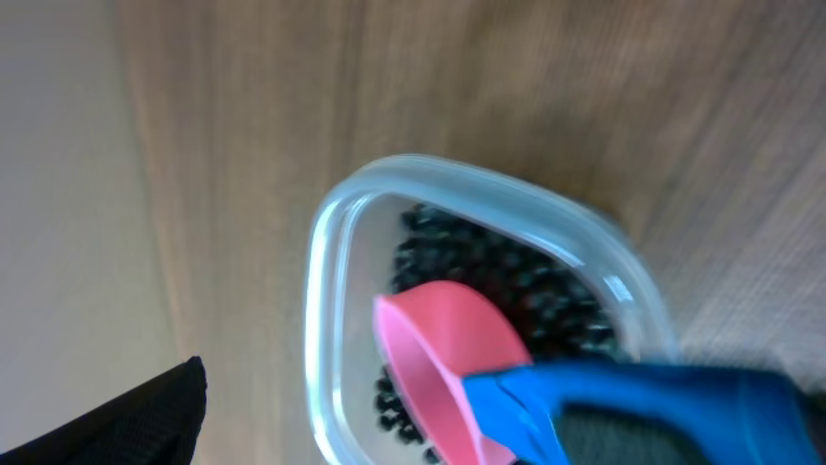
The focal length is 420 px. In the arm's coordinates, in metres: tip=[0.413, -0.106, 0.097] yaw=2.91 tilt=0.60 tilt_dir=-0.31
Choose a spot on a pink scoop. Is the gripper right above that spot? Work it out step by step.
Pink scoop: at (448, 340)
Where the gripper would land: (521, 268)
Offset right in the image: about -0.010 m
Offset up in the image: about -0.016 m
Image right, in the arm's axes = (cos(yaw), sin(yaw)) = (cos(2.91), sin(2.91)) = (-0.973, 0.230)
Image up, in the arm's axes = (-sin(yaw), cos(yaw)) = (-0.230, -0.973)
Move = offset right * image right + offset up * image up = -0.010 * (-0.973, 0.230) + (-0.016) * (-0.230, -0.973) = (0.013, 0.013) m
Goal = tip + move = (0.413, -0.106) + (0.013, 0.013) = (0.426, -0.093) m
Distance to move = sqrt(0.013^2 + 0.013^2) = 0.018 m
Lined up (within 0.02 m)? 0.018 < 0.02, so yes
